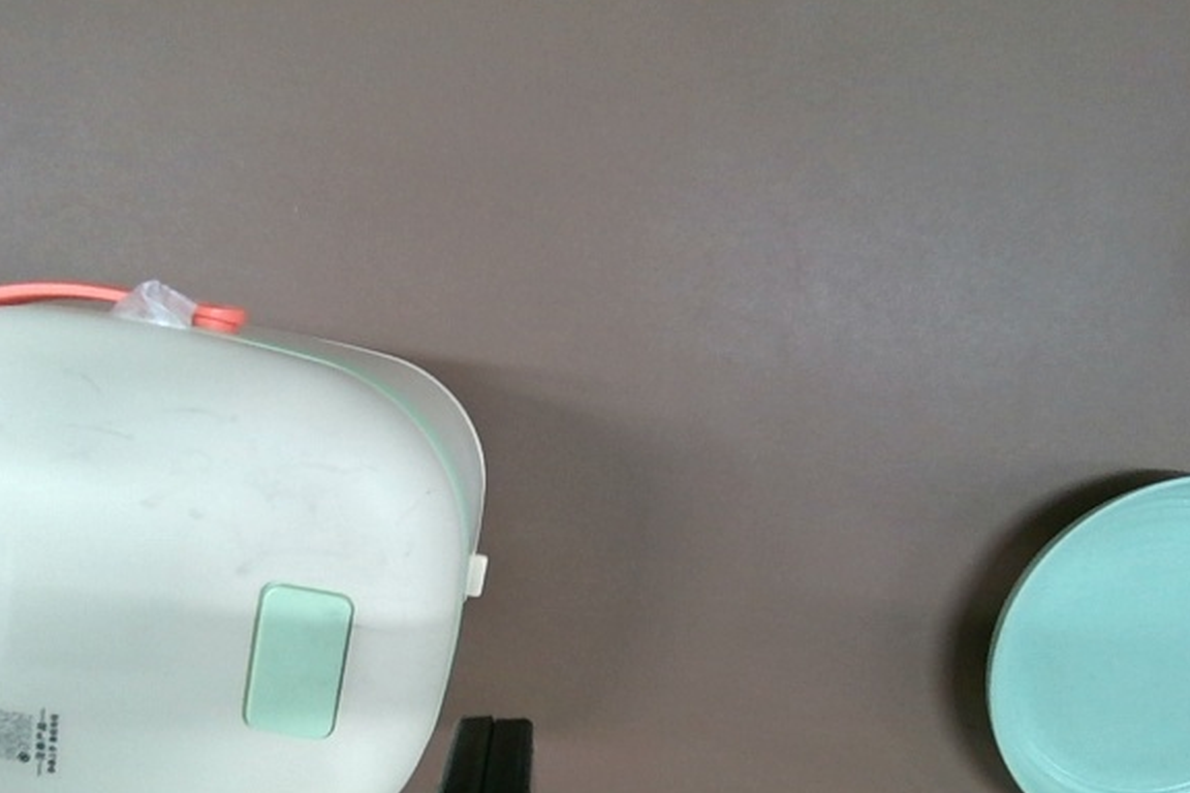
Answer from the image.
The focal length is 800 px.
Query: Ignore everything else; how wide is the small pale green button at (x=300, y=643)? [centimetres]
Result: 2.5 cm
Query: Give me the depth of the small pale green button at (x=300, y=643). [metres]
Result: 0.217 m
